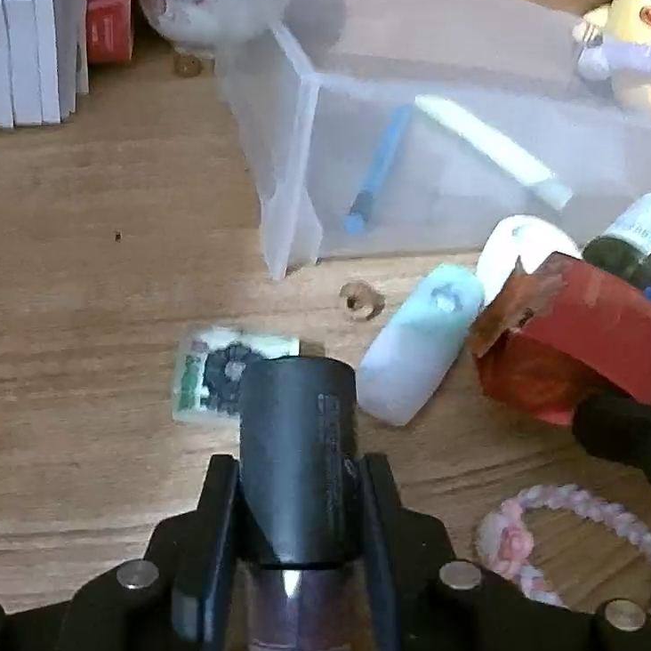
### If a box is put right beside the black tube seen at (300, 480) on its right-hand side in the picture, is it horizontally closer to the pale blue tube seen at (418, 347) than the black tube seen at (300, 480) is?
Yes

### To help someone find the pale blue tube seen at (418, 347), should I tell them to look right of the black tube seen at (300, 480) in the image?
Yes

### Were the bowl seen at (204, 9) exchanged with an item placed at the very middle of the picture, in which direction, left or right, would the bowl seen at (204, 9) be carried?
Right

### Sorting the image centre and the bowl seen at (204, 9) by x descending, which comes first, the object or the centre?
The centre

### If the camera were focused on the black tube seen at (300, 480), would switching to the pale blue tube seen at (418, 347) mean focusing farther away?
Yes

